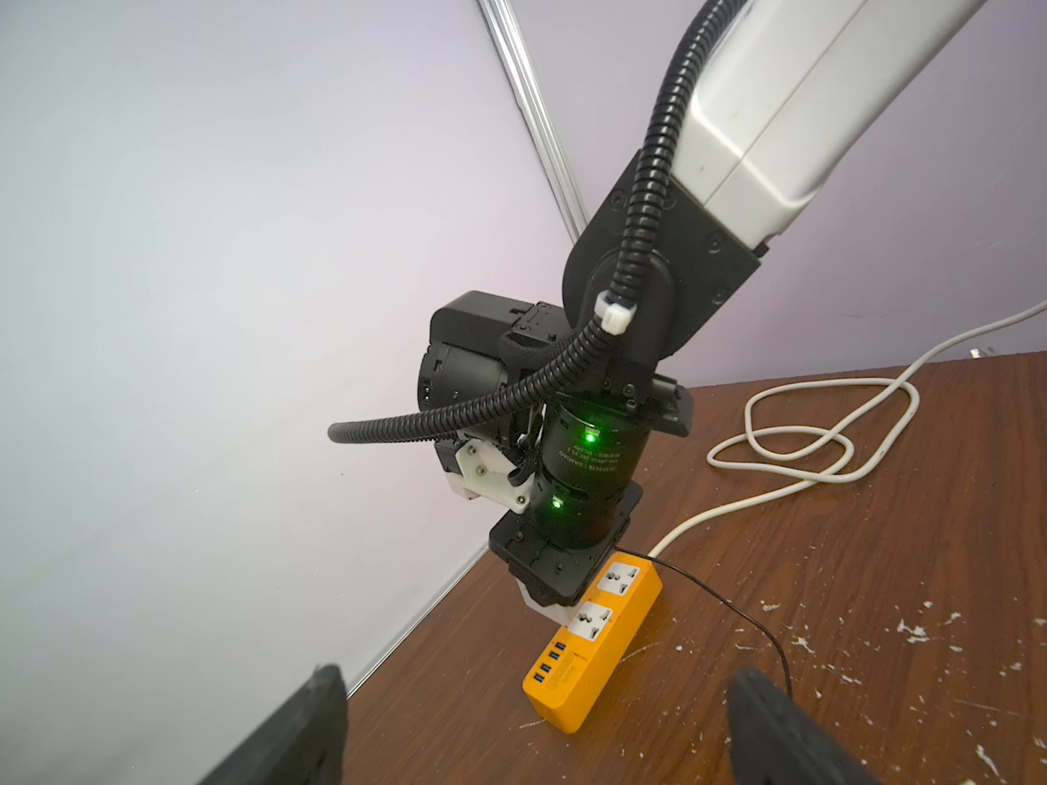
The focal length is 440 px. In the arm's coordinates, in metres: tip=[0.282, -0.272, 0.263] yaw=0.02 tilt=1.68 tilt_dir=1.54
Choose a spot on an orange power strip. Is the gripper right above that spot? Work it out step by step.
Orange power strip: pixel (582, 678)
Where the gripper would land: below the image
Gap right in the image ≈ -0.062 m
Gap up in the image ≈ 0.197 m
Image right, in the arm's axes = (cos(yaw), sin(yaw)) = (cos(0.02), sin(0.02)) = (1.000, 0.020)
Image up, in the arm's axes = (-sin(yaw), cos(yaw)) = (-0.020, 1.000)
Move = gap right · image right + gap up · image up = -0.062 · (1.000, 0.020) + 0.197 · (-0.020, 1.000) = (-0.066, 0.196) m
Goal = tip + move = (0.282, -0.272) + (-0.066, 0.196) = (0.216, -0.076) m
Length of the move = √((-0.066)² + 0.196²) = 0.207 m
Lined up (within 0.02 m)? 0.207 ≥ 0.02, so no
